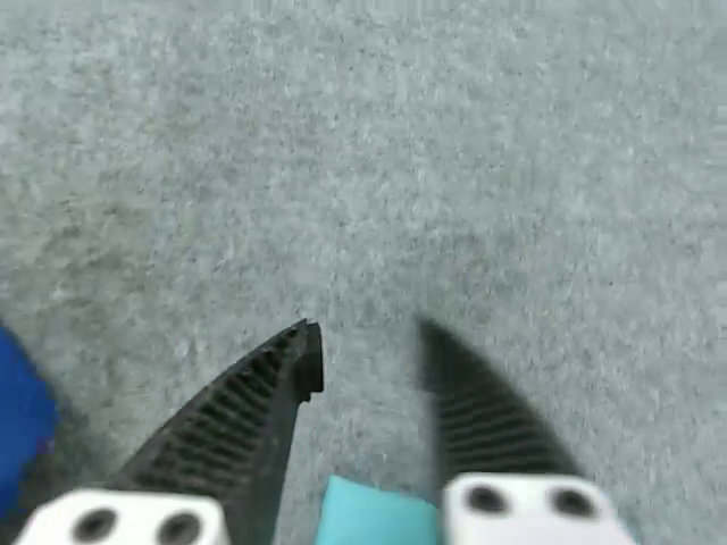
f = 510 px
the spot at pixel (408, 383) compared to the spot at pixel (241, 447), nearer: the spot at pixel (241, 447)
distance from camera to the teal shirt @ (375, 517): 0.228 meters
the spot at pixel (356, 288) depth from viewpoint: 0.255 meters
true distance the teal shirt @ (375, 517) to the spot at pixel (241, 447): 0.161 meters
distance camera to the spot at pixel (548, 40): 0.328 meters
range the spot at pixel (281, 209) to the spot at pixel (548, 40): 0.209 meters
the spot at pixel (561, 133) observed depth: 0.314 meters
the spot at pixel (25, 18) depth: 0.245 meters
